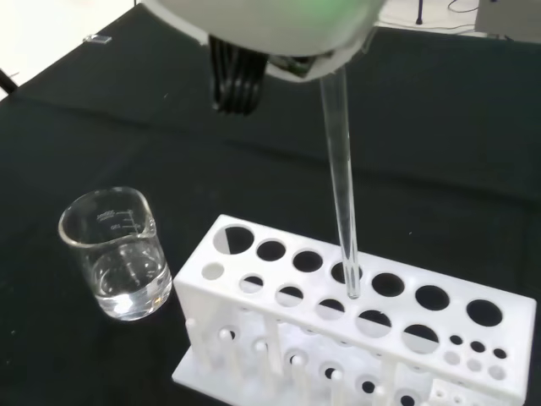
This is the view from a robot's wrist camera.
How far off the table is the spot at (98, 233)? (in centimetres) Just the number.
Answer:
5.9
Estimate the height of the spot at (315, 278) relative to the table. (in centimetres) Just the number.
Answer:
9.0
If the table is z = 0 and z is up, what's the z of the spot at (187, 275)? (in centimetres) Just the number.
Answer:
8.9
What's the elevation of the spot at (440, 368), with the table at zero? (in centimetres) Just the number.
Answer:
8.8
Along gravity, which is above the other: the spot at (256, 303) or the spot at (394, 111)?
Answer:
spot at (256, 303)
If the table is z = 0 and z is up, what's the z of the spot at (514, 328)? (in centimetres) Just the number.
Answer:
8.8
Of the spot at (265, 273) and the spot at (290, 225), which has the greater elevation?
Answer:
spot at (265, 273)
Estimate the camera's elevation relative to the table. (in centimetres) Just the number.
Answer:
36.9
